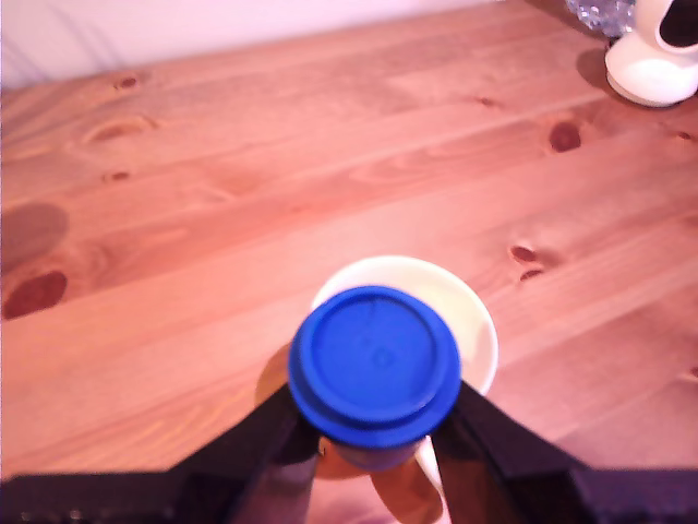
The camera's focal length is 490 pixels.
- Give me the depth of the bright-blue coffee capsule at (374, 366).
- Close to 9.0 cm.
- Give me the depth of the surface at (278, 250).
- Close to 32.7 cm.
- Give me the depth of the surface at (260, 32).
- Close to 46.8 cm.
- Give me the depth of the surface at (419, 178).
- Close to 37.7 cm.
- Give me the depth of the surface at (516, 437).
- Close to 8.8 cm.
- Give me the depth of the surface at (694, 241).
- Close to 35.7 cm.
